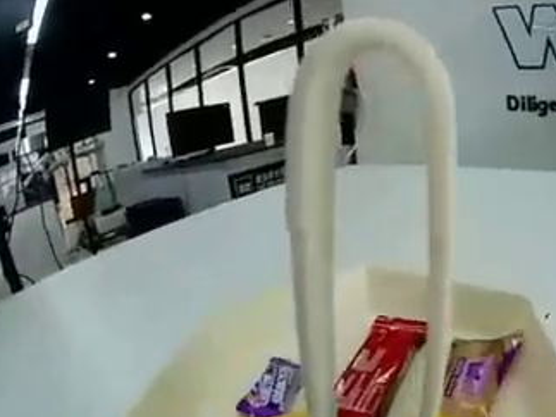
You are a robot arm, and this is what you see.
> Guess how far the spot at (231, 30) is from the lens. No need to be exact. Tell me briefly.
Approximately 4.0m.
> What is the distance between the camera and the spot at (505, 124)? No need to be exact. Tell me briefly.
1.9m.
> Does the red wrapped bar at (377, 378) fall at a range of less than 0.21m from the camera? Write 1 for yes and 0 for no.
1
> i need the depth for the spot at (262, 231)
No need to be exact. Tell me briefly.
The camera is 0.5m from the spot at (262, 231).
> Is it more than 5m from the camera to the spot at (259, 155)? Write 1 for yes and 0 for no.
0
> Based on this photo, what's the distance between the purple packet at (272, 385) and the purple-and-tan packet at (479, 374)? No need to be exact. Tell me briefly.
It comes to 0.1m.
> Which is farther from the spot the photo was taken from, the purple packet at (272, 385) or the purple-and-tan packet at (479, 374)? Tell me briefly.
The purple packet is further.
